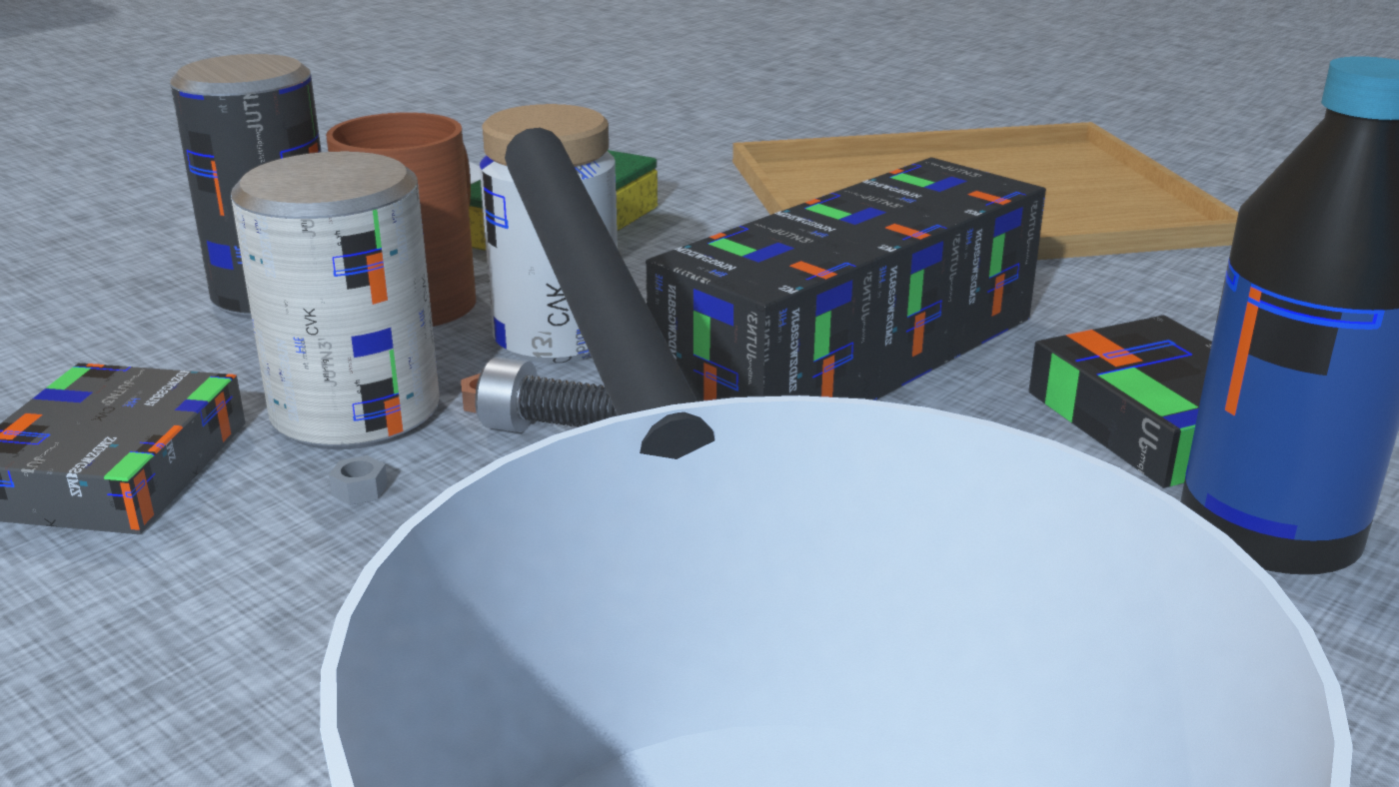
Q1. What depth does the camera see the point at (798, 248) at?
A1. Around 576 mm.

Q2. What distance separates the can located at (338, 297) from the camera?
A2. Around 527 mm.

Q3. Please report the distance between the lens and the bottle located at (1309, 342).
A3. Around 445 mm.

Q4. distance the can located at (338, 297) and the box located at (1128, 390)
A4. Around 326 mm.

